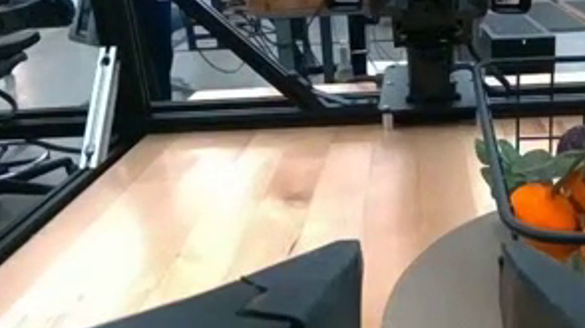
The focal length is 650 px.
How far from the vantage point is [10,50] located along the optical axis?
856 mm

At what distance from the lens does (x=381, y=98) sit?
72.3 centimetres

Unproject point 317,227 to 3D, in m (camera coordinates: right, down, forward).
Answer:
(0.022, 0.051, 0.518)

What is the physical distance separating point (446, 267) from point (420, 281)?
0.079 ft

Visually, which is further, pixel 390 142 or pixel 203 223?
pixel 390 142

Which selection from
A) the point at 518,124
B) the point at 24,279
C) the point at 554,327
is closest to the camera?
the point at 554,327

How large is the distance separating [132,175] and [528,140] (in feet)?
1.30

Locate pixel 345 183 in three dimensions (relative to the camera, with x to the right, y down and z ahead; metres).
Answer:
(0.050, 0.018, 0.586)

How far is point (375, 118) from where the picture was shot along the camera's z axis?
28.40 inches

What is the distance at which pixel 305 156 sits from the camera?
657mm

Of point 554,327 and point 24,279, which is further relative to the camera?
point 24,279

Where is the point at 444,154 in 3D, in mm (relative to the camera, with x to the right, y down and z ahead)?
(151, -10, 620)

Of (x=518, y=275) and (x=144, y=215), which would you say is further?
(x=144, y=215)

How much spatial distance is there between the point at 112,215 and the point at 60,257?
0.07 metres

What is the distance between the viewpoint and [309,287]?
0.08 meters

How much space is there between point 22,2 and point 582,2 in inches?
148.41

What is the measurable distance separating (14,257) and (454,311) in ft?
1.12

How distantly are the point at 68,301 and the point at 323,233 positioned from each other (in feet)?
0.61

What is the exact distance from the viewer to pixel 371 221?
1.683 feet

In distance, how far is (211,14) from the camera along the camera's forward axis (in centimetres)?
72.6

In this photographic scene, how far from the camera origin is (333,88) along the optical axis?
2.678ft

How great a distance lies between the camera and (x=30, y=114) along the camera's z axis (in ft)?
2.69

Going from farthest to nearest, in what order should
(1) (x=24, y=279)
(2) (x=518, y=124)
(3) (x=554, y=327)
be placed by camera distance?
(2) (x=518, y=124), (1) (x=24, y=279), (3) (x=554, y=327)
